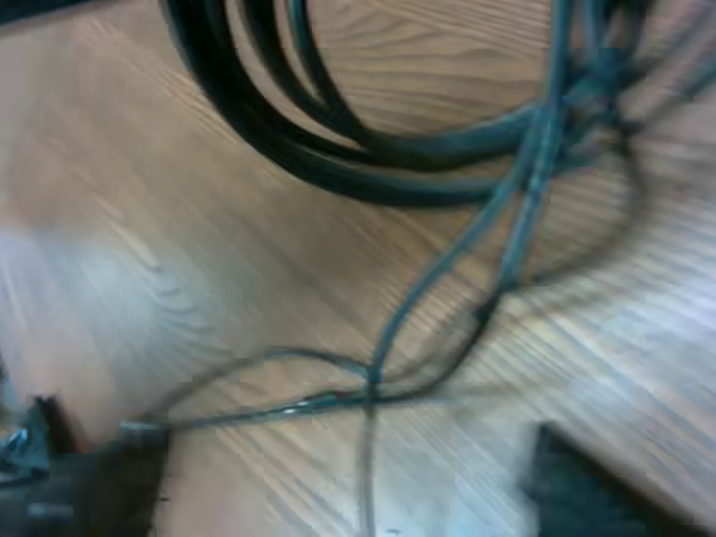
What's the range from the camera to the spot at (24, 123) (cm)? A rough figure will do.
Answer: 72 cm
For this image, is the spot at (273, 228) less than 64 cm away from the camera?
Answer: Yes
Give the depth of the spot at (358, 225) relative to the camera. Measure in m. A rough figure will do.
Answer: 0.34 m
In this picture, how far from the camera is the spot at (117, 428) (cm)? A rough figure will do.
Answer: 44 cm
